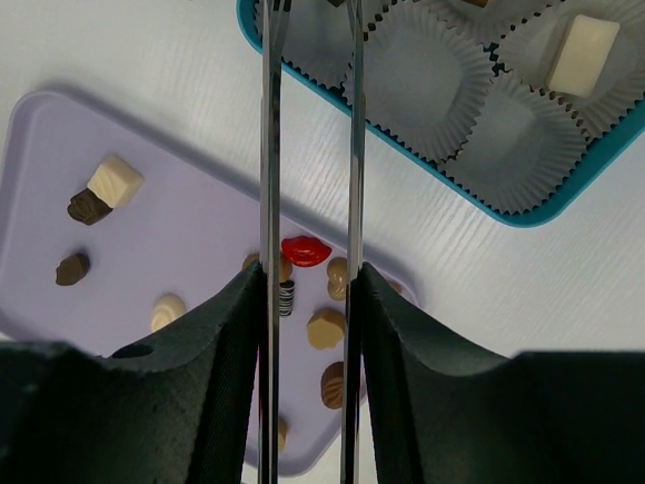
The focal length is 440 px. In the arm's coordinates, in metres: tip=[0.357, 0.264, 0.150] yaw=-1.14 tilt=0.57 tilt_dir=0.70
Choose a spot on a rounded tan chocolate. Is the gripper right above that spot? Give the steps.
Rounded tan chocolate: pixel (325, 327)
Spot straight below the gripper: (350, 178)
Offset right in the picture ≈ -0.013 m
Offset up in the picture ≈ -0.101 m
Picture right, in the arm's axes = (cos(yaw), sin(yaw)) = (cos(-1.14), sin(-1.14)) = (0.418, -0.909)
Picture up, in the arm's axes = (-sin(yaw), cos(yaw)) = (0.909, 0.418)
Move = offset right × picture right + offset up × picture up = -0.013 × (0.418, -0.909) + (-0.101) × (0.909, 0.418) = (-0.097, -0.030) m
Target = tip + move = (0.357, 0.264) + (-0.097, -0.030) = (0.260, 0.234) m
Length of the move = √((-0.097)² + (-0.030)²) = 0.102 m
Lined up (within 0.02 m)? 0.102 ≥ 0.02, so no
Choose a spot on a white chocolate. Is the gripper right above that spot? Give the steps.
White chocolate: pixel (589, 38)
Spot straight below the gripper: (350, 178)
Offset right in the picture ≈ 0.117 m
Offset up in the picture ≈ 0.080 m
Picture right, in the arm's axes = (cos(yaw), sin(yaw)) = (cos(-1.14), sin(-1.14)) = (0.418, -0.909)
Picture up, in the arm's axes = (-sin(yaw), cos(yaw)) = (0.909, 0.418)
Move = offset right × picture right + offset up × picture up = 0.117 × (0.418, -0.909) + 0.080 × (0.909, 0.418) = (0.122, -0.073) m
Target = tip + move = (0.357, 0.264) + (0.122, -0.073) = (0.479, 0.191) m
Length of the move = √(0.122² + (-0.073)²) = 0.142 m
Lined up (within 0.02 m)? 0.142 ≥ 0.02, so no
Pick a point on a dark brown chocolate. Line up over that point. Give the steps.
Dark brown chocolate: pixel (88, 208)
Spot straight below the gripper: (350, 178)
Offset right in the picture ≈ -0.174 m
Offset up in the picture ≈ -0.024 m
Picture right, in the arm's axes = (cos(yaw), sin(yaw)) = (cos(-1.14), sin(-1.14)) = (0.418, -0.909)
Picture up, in the arm's axes = (-sin(yaw), cos(yaw)) = (0.909, 0.418)
Move = offset right × picture right + offset up × picture up = -0.174 × (0.418, -0.909) + (-0.024) × (0.909, 0.418) = (-0.095, 0.148) m
Target = tip + move = (0.357, 0.264) + (-0.095, 0.148) = (0.262, 0.412) m
Length of the move = √((-0.095)² + 0.148²) = 0.176 m
Lined up before the move (within 0.02 m)? 0.176 ≥ 0.02, so no
